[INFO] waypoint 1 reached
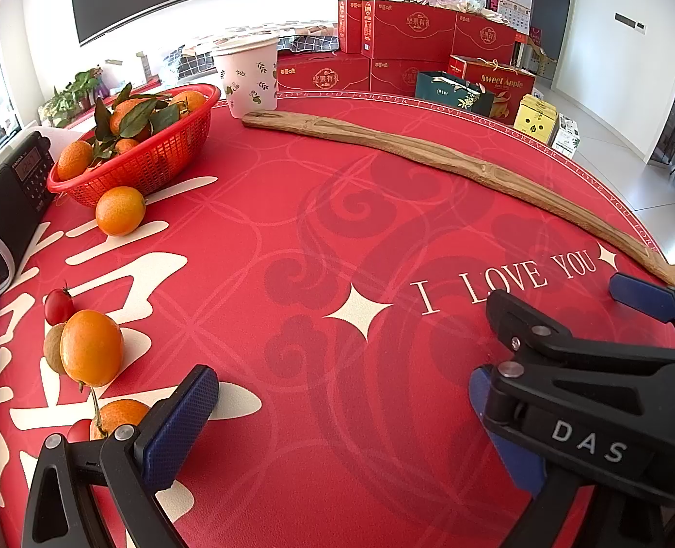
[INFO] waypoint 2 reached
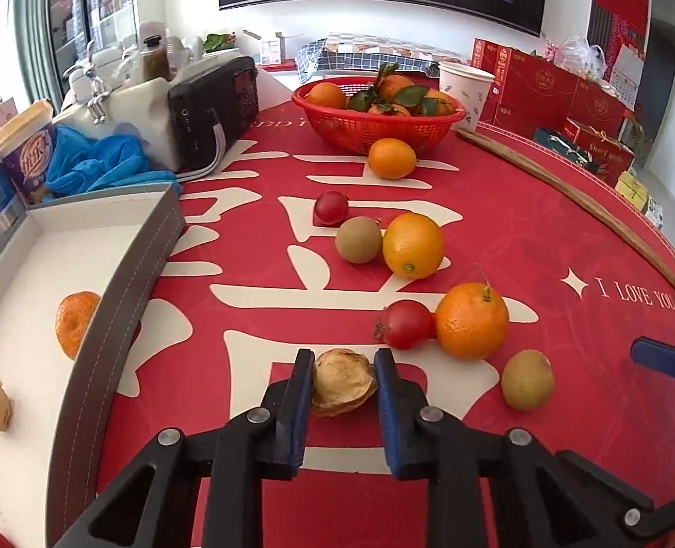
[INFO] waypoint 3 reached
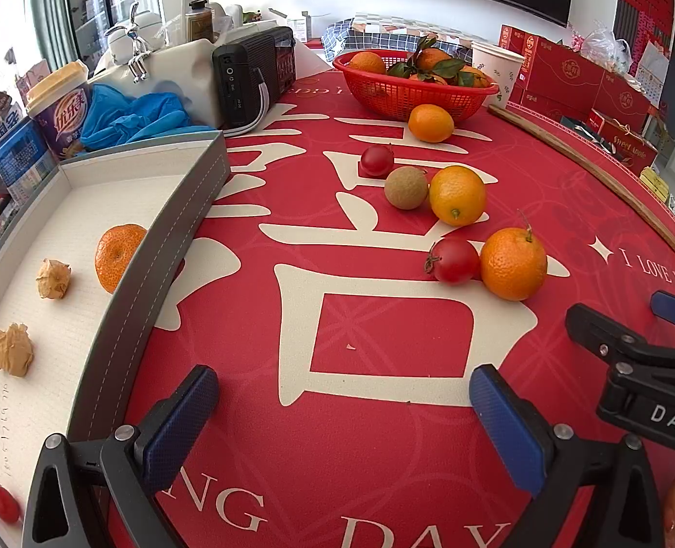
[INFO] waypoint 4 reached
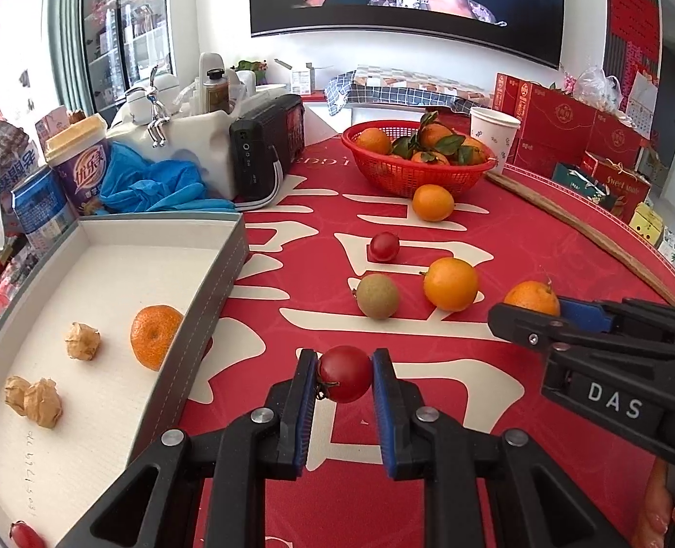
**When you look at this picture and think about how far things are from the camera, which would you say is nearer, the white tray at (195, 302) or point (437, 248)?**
the white tray at (195, 302)

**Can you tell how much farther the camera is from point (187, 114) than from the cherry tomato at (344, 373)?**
5.0in

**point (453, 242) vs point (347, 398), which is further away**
point (453, 242)

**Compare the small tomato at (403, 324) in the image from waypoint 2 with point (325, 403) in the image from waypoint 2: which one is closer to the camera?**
point (325, 403) in the image from waypoint 2

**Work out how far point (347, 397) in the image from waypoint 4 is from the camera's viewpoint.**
4.1in

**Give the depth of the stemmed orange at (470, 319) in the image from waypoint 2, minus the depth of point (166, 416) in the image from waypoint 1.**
1.6in

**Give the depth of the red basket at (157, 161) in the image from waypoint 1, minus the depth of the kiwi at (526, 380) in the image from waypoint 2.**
2.7in

